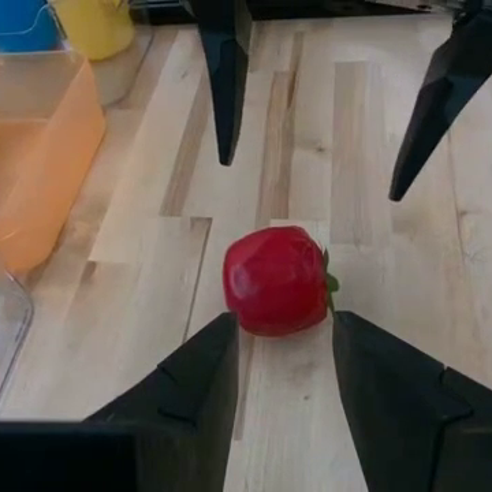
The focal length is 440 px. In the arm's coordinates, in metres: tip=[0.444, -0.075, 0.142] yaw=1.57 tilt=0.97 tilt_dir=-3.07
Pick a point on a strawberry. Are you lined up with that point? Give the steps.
Strawberry: pixel (276, 279)
Spot straight below the gripper: (298, 455)
Offset right in the image ≈ -0.006 m
Offset up in the image ≈ 0.074 m
Image right, in the arm's axes = (cos(yaw), sin(yaw)) = (cos(1.57), sin(1.57)) = (0.001, 1.000)
Image up, in the arm's axes = (-sin(yaw), cos(yaw)) = (-1.000, 0.001)
Move = offset right × image right + offset up × image up = -0.006 × (0.001, 1.000) + 0.074 × (-1.000, 0.001) = (-0.074, -0.006) m
Goal = tip + move = (0.444, -0.075) + (-0.074, -0.006) = (0.370, -0.081) m
Length of the move = √((-0.074)² + (-0.006)²) = 0.074 m
Lined up (within 0.02 m)? 0.074 ≥ 0.02, so no
